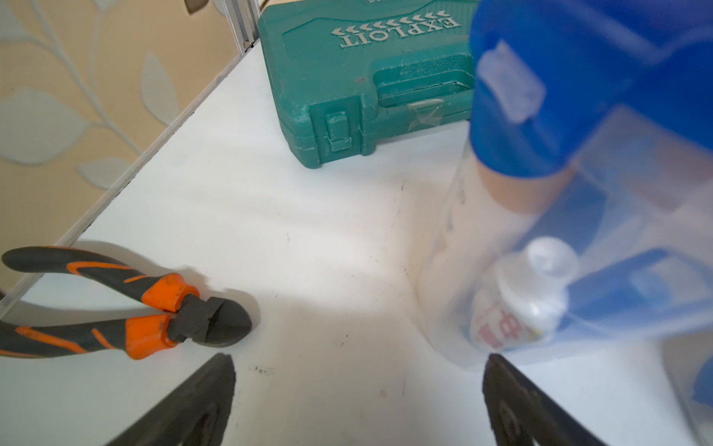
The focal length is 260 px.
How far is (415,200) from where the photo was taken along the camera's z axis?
197 millimetres

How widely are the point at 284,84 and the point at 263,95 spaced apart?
11.5 cm

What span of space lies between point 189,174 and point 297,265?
0.13 m

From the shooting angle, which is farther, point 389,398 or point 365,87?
point 365,87

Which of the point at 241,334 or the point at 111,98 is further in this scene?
the point at 111,98

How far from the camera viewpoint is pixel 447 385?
13.4 cm

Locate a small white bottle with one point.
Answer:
[520, 303]

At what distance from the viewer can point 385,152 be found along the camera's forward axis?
0.738 ft

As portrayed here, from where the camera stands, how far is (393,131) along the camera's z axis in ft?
0.66

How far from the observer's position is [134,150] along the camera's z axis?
289 mm

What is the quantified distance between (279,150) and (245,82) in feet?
0.45

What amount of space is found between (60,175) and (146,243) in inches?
5.23

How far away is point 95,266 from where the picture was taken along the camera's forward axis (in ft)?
0.50

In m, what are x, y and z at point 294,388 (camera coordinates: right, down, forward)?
(-0.033, 0.081, 0.135)

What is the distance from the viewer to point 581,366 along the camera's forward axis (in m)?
0.14

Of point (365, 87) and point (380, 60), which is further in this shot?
point (380, 60)

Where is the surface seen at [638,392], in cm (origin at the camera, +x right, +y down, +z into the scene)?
(14.6, 8.2, 13.1)

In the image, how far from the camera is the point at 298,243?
0.588ft
